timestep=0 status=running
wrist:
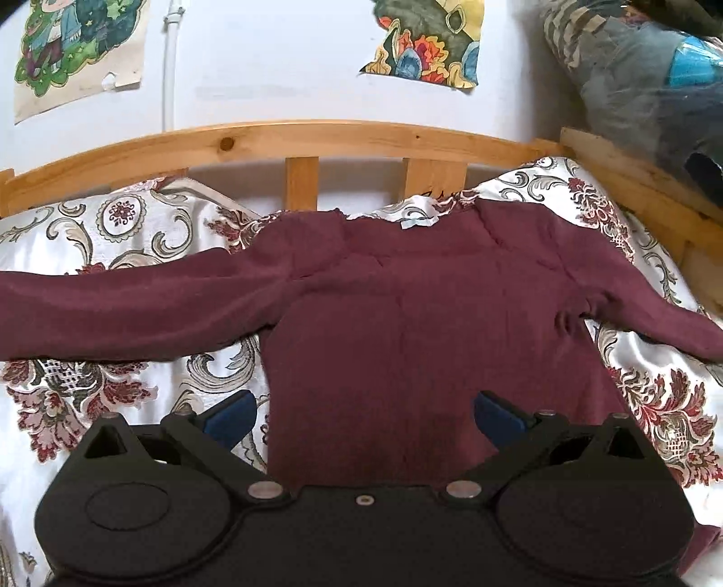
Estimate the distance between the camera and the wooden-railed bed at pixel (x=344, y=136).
44.0 centimetres
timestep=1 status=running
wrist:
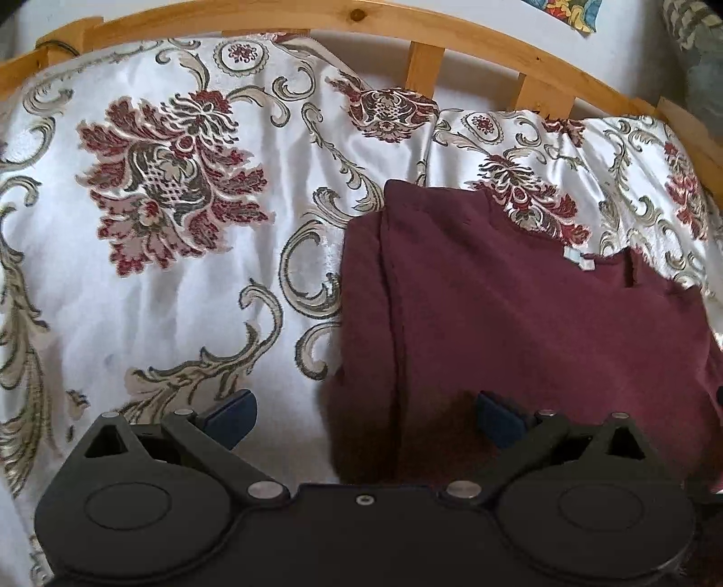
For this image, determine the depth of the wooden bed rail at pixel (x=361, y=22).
32.3 centimetres
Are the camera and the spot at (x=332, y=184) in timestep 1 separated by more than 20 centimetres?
Yes
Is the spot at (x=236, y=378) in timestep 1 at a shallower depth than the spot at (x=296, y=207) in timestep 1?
Yes
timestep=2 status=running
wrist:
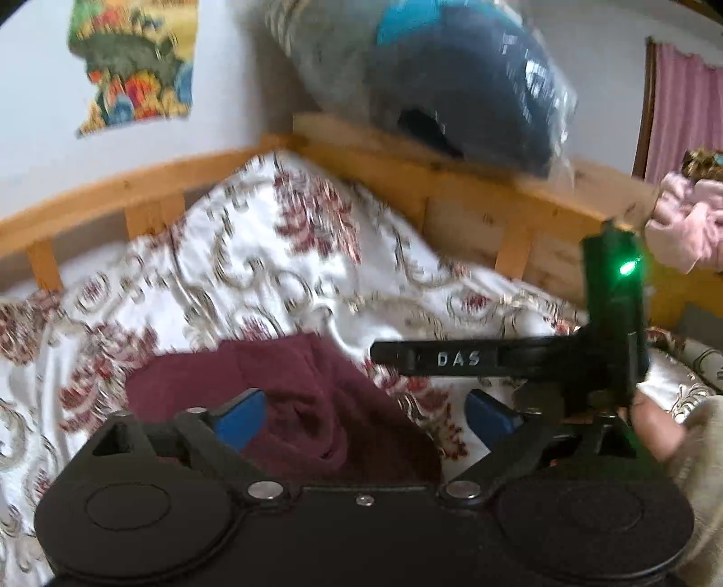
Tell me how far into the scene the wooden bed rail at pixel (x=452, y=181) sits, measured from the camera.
48.1 centimetres
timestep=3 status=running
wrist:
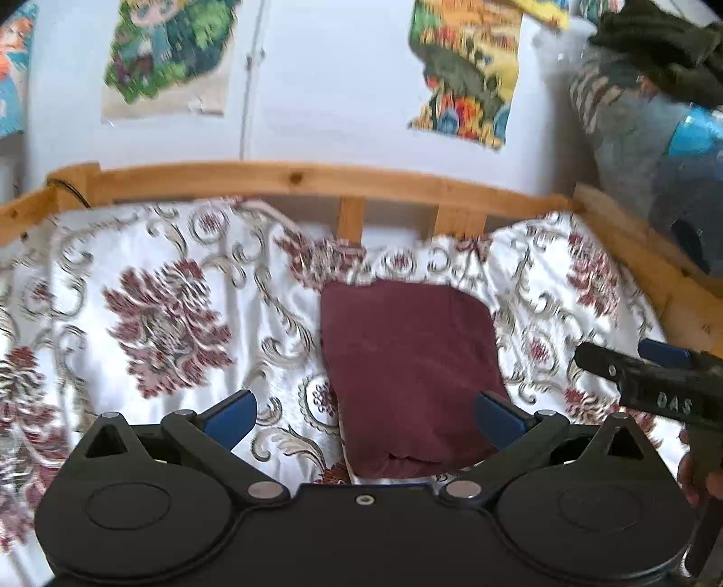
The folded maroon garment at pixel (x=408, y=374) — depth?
32.8 centimetres
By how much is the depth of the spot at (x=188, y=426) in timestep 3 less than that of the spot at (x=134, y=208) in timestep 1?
8.6 centimetres
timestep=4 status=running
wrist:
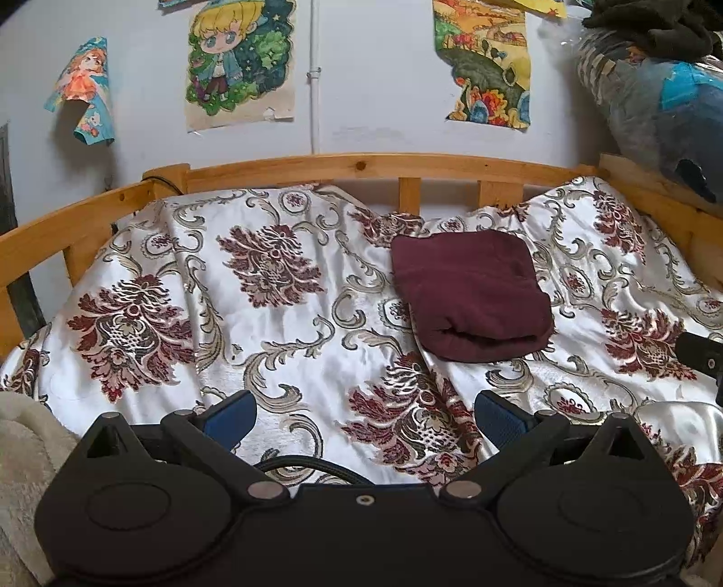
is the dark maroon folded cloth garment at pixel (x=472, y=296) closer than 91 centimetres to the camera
Yes
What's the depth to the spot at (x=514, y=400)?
31.0 centimetres
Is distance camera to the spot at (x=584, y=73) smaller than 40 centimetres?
No
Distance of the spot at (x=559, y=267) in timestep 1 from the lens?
26.7 centimetres
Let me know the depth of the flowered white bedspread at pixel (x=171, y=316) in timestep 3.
34.1 centimetres
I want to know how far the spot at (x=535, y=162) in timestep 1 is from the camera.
35.2 centimetres
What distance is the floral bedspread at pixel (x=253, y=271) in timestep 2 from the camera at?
44.3 centimetres
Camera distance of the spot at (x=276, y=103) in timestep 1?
28.7 centimetres
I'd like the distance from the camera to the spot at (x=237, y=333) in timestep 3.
38.9 centimetres
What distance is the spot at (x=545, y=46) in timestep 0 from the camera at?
49.4 centimetres
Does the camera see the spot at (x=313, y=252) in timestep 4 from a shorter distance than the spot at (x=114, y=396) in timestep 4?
No
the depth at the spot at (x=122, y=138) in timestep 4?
59.8 centimetres
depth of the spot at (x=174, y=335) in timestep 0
25.7 centimetres
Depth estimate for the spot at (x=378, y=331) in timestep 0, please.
30.4 centimetres
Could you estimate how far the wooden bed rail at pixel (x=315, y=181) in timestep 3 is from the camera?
54.4 centimetres
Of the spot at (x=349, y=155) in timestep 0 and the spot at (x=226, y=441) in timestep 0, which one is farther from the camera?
The spot at (x=349, y=155) in timestep 0
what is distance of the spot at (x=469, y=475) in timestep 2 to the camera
6.6 centimetres
